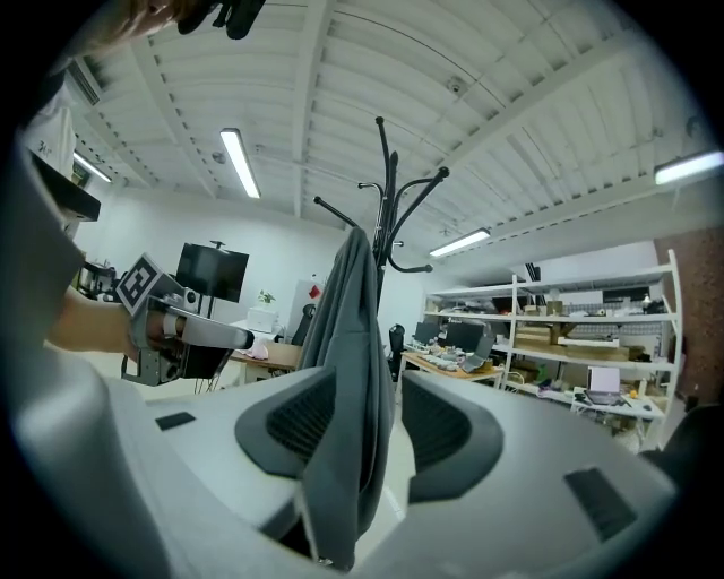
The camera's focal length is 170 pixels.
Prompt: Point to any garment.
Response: 350,373

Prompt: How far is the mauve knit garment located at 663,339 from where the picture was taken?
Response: This image doesn't seem to have a mauve knit garment in it.

